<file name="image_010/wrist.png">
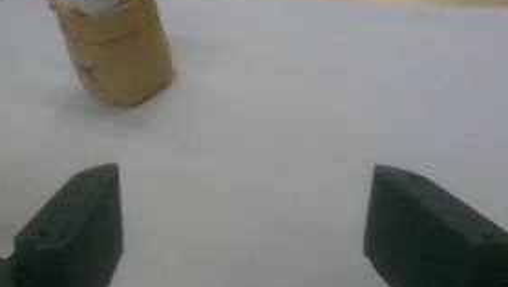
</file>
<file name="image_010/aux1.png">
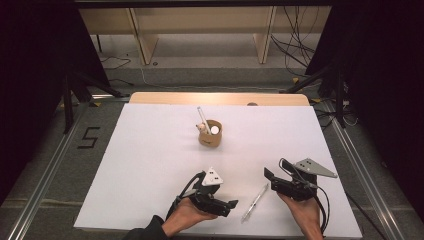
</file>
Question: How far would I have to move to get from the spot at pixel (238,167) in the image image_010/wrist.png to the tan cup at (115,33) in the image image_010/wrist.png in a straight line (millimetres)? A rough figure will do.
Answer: 125 millimetres

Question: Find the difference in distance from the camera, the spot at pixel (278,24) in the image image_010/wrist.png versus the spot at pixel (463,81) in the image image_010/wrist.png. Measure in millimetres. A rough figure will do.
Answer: 91 millimetres

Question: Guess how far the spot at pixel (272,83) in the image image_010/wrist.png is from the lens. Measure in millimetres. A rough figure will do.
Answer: 316 millimetres

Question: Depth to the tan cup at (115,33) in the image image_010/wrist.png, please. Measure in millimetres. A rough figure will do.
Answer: 266 millimetres

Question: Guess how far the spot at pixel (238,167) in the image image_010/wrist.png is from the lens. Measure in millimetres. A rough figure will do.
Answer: 249 millimetres

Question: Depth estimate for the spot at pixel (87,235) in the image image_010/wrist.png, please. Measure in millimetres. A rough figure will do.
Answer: 72 millimetres

